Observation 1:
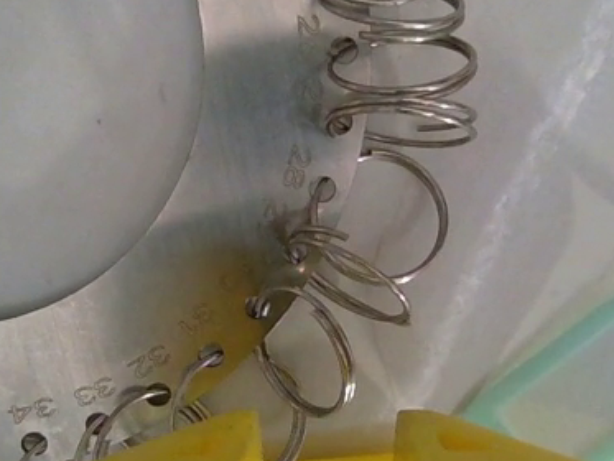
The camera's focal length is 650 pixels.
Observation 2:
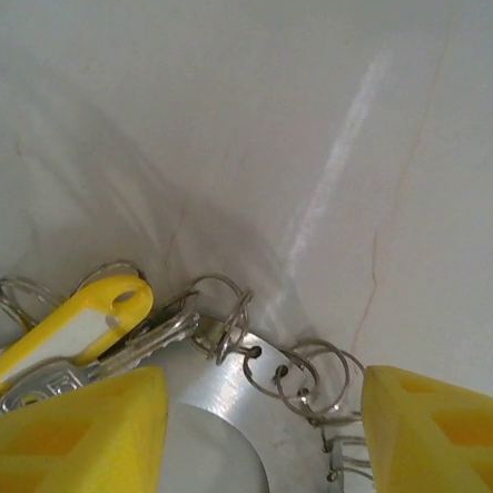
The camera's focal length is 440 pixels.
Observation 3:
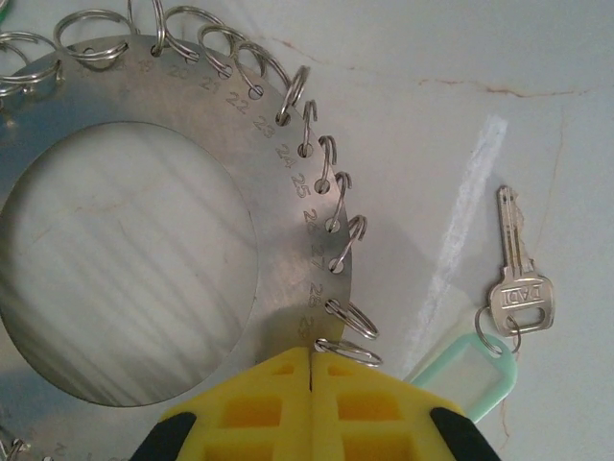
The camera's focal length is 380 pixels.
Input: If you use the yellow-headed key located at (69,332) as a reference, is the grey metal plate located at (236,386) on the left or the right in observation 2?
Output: right
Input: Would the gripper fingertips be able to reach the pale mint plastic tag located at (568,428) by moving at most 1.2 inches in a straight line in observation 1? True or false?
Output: False
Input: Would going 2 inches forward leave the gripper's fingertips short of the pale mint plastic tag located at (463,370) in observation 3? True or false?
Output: False
